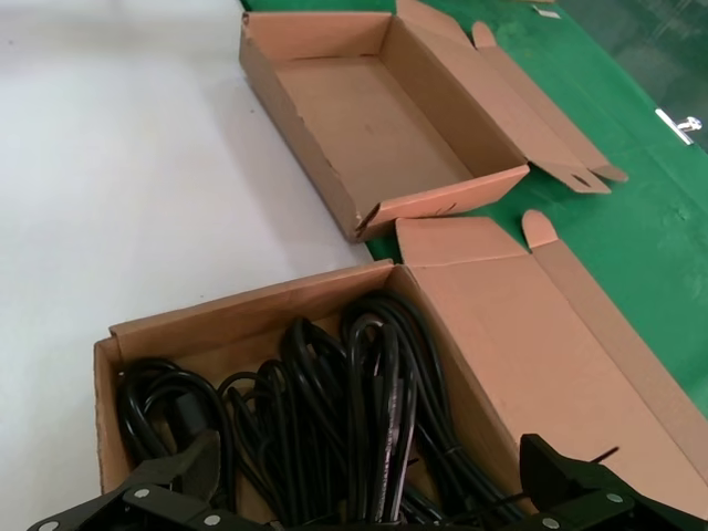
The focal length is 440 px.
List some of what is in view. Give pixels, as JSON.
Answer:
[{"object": "cords", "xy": [333, 377]}]

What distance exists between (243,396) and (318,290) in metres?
0.076

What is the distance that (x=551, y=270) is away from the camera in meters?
0.399

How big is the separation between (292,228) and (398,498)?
0.219 metres

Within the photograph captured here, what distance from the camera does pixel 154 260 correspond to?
30.5 cm

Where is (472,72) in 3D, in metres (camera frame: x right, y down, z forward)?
(0.141, -0.235, 0.520)

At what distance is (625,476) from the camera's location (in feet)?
0.996

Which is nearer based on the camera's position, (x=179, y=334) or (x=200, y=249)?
(x=179, y=334)

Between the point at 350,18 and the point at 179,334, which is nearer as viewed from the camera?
the point at 179,334

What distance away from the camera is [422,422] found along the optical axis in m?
0.259

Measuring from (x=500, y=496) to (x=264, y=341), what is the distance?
0.167 metres

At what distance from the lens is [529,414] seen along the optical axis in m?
0.301

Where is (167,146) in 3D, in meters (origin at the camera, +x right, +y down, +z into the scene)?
(-0.160, -0.103, 0.367)

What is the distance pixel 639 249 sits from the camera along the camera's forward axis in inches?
18.18

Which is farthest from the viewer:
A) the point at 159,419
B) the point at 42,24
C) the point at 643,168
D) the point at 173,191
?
the point at 643,168

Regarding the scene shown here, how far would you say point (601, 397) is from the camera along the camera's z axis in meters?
0.335

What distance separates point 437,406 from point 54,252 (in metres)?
0.268

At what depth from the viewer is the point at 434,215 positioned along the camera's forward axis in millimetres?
378
